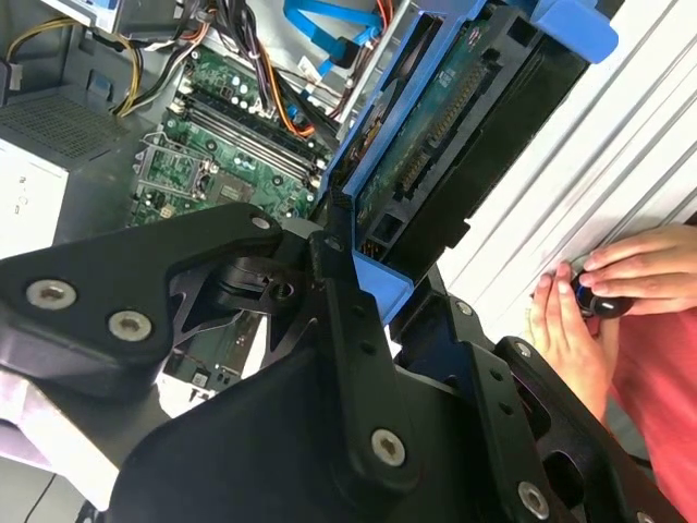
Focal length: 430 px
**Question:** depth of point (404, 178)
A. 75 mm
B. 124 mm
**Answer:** B.

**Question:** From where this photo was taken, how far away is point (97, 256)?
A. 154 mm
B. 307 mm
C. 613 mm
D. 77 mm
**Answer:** D.

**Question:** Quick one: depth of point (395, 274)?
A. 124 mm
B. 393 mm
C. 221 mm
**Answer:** A.

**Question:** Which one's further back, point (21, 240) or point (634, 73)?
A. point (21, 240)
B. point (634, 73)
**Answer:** B.

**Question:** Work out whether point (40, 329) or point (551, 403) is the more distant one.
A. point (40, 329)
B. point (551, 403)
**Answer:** B.

